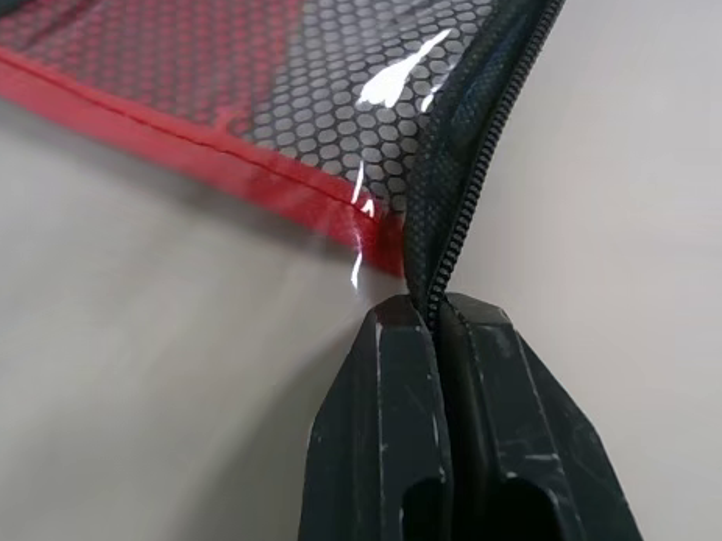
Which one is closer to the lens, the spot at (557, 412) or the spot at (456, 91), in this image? I'd say the spot at (557, 412).
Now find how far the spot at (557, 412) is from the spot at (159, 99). Looks like 99 mm.
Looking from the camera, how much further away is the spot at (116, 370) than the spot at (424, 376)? 43 mm, approximately.
